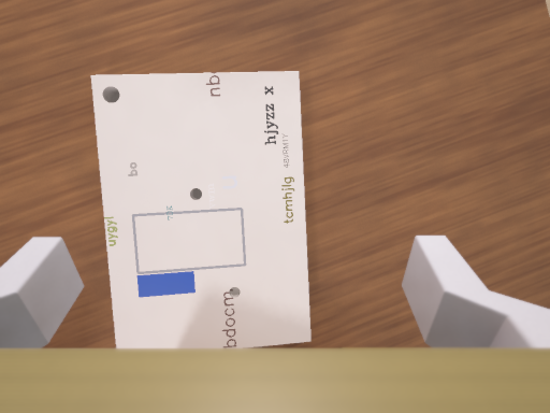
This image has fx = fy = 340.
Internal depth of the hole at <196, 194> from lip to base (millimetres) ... 12
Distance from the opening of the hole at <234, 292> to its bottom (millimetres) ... 5
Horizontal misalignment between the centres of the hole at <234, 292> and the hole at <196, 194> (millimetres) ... 68
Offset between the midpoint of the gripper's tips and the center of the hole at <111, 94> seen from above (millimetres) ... 109
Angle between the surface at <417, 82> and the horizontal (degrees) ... 0
